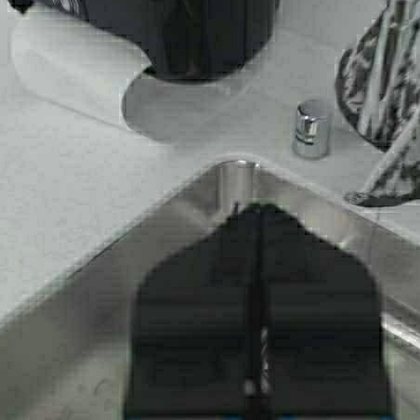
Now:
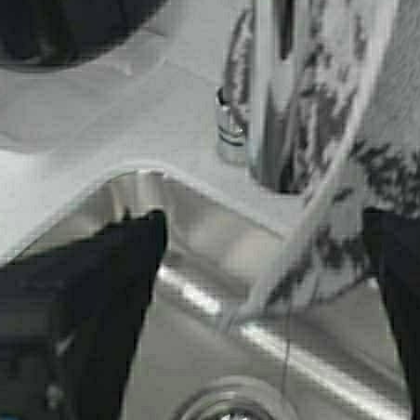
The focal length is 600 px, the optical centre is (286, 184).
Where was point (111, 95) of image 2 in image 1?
[215, 108]
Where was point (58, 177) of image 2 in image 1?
[184, 157]
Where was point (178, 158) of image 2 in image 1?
[267, 151]
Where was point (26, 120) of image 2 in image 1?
[158, 120]
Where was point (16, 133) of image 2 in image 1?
[152, 128]
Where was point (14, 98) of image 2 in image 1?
[148, 105]
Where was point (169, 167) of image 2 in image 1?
[259, 158]
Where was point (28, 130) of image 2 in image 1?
[160, 126]
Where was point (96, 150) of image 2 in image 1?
[209, 143]
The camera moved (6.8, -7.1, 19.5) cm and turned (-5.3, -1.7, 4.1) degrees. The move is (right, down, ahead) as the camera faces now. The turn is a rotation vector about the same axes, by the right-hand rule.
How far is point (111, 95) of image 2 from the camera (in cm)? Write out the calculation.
In image 1: (215, 108)
Lens distortion: small
With the camera's turn undone = (215, 108) rotated by (5.3, 1.7, -4.1) degrees = (225, 56)
Parallax in x = 225 - 111 = 114 px
Pixels from centre = 225 - 286 = -61 px
Depth = (focal length * move right - pixels from centre * move ahead) / parallax = (600 * 6.8 - (-61) * 19.5) / 114 = (4080 - (-1189.5)) / 114 = 5269.5 / 114 = 46.2 cm
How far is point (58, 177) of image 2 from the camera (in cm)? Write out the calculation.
In image 1: (184, 157)
Lens distortion: small
With the camera's turn undone = (184, 157) rotated by (5.3, 1.7, -4.1) degrees = (198, 108)
Parallax in x = 198 - 58 = 140 px
Pixels from centre = 198 - 286 = -88 px
Depth = (focal length * move right - pixels from centre * move ahead) / parallax = (600 * 6.8 - (-88) * 19.5) / 140 = (4080 - (-1716)) / 140 = 5796 / 140 = 41.4 cm
